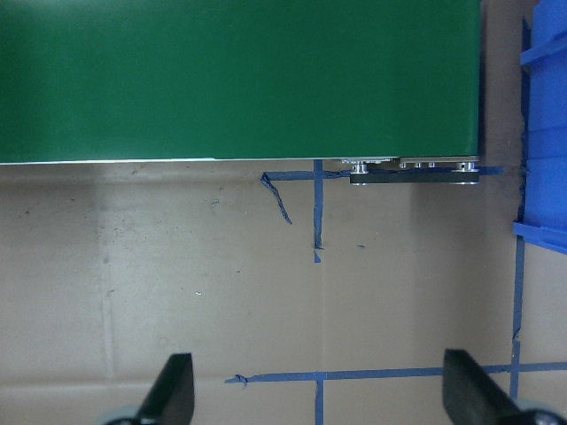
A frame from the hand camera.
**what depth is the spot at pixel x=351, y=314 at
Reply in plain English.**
From where the picture was taken, the spot at pixel x=351, y=314 is about 48.6 centimeters away.

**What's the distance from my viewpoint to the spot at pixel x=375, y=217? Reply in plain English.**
The distance between the lens and the spot at pixel x=375, y=217 is 47.6 centimeters.

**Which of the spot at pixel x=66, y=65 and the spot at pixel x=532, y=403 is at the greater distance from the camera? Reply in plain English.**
Given the spot at pixel x=66, y=65 and the spot at pixel x=532, y=403, the farther one from the lens is the spot at pixel x=532, y=403.

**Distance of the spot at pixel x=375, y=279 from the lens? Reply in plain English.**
Looking through the camera, the spot at pixel x=375, y=279 is about 48.3 centimeters away.

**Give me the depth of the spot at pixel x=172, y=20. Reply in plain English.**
The spot at pixel x=172, y=20 appears at a camera distance of 38.0 centimeters.

